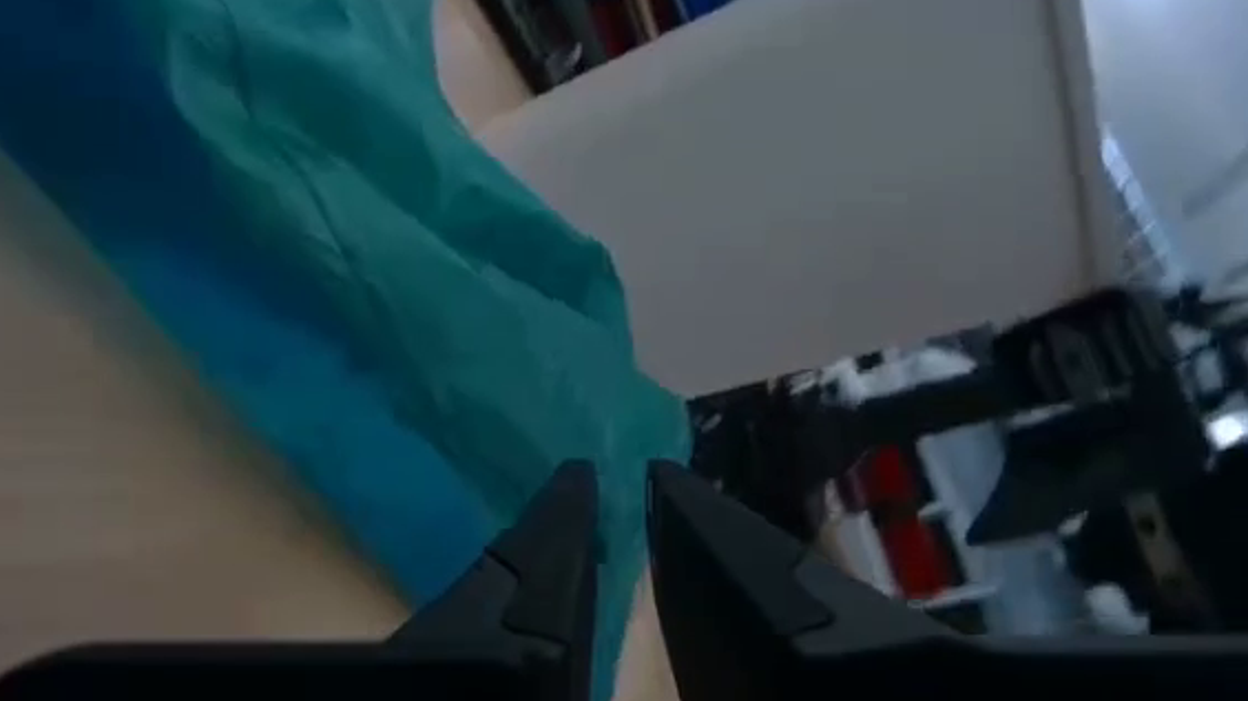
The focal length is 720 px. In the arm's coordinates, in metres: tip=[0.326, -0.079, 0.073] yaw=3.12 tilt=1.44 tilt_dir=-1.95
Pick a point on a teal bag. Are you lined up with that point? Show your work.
Teal bag: pixel (206, 96)
Where the gripper would land if lowered vertically: (171, 593)
Offset right in the picture ≈ -0.061 m, ignoring height (the point only appears right of the landing spot because of the viewpoint)
Offset up in the picture ≈ 0.062 m
Picture right, in the arm's axes = (cos(yaw), sin(yaw)) = (cos(3.12), sin(3.12)) = (-1.000, 0.022)
Picture up, in the arm's axes = (-sin(yaw), cos(yaw)) = (-0.022, -1.000)
Move = offset right × picture right + offset up × picture up = -0.061 × (-1.000, 0.022) + 0.062 × (-0.022, -1.000) = (0.060, -0.063) m
Target = tip + move = (0.326, -0.079) + (0.060, -0.063) = (0.386, -0.142) m
Distance to move = √(0.060² + (-0.063)²) = 0.087 m
Lined up (within 0.02 m)? 0.087 ≥ 0.02, so no
